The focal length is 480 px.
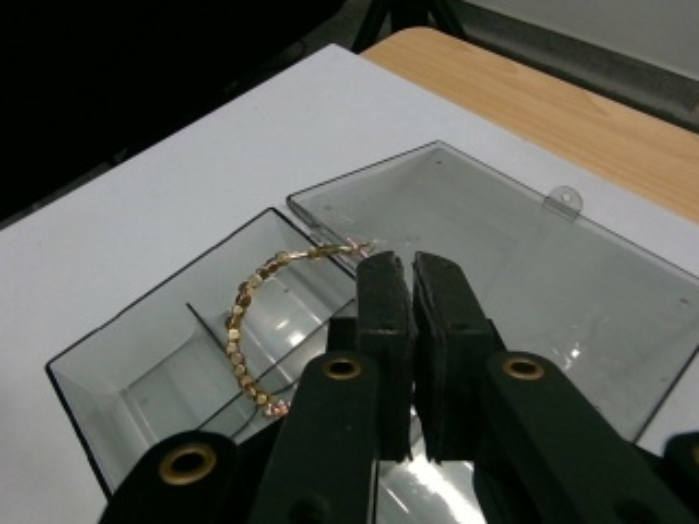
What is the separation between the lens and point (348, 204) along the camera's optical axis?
24.9 centimetres

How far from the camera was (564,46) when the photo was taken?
1381mm

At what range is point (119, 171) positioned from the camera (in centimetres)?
34.7

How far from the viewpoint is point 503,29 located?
1.502 metres

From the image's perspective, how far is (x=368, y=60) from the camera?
16.76 inches

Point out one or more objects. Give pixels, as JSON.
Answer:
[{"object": "gold bracelet", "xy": [239, 332]}]

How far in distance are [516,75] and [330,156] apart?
0.581 ft

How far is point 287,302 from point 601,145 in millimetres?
238

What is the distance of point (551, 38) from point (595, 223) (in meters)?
1.401

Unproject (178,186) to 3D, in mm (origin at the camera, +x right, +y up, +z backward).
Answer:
(-117, 52, -328)

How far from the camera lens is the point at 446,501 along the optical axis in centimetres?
18.2

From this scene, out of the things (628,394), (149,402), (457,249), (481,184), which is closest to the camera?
(628,394)

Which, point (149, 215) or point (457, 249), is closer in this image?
point (457, 249)

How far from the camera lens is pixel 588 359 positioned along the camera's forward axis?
20.9cm

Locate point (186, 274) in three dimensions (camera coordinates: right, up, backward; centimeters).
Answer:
(-7.5, -0.6, -22.1)

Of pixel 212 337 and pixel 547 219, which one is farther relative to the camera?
pixel 547 219

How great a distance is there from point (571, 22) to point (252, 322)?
1.471 metres

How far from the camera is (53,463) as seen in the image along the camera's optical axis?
0.221 meters
